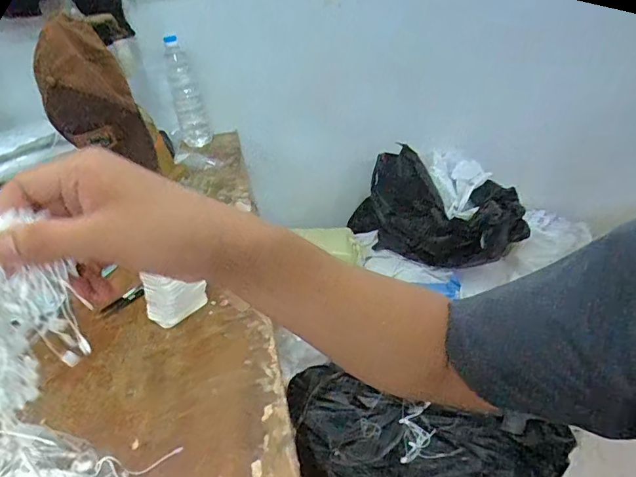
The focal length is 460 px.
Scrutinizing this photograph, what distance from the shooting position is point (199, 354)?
550 millimetres

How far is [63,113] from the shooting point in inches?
29.05

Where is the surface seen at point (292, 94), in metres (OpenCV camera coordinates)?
(-0.081, -0.466, 1.478)

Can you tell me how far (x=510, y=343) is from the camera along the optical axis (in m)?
0.335

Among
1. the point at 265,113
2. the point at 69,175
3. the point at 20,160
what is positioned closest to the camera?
the point at 69,175

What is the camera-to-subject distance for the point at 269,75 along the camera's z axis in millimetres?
1538

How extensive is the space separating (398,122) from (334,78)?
0.216 metres

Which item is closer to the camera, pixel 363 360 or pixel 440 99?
pixel 363 360

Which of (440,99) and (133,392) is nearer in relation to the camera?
(133,392)

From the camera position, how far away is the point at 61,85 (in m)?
0.704

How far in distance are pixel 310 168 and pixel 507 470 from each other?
1173mm

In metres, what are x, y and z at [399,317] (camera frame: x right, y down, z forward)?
(0.061, 0.059, 0.345)

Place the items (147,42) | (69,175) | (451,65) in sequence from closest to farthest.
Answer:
1. (69,175)
2. (451,65)
3. (147,42)

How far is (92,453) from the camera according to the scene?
1.281 feet

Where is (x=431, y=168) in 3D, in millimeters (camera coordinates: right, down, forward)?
(357, -220, 1447)

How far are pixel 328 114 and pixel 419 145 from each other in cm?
28.7

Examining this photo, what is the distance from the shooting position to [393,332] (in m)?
0.345

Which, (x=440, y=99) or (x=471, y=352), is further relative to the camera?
(x=440, y=99)

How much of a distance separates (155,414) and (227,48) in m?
1.377

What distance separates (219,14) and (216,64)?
22.6 cm

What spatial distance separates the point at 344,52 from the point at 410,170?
0.352 metres

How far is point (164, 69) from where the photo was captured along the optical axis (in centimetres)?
111.6

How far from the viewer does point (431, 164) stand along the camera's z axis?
4.568 feet
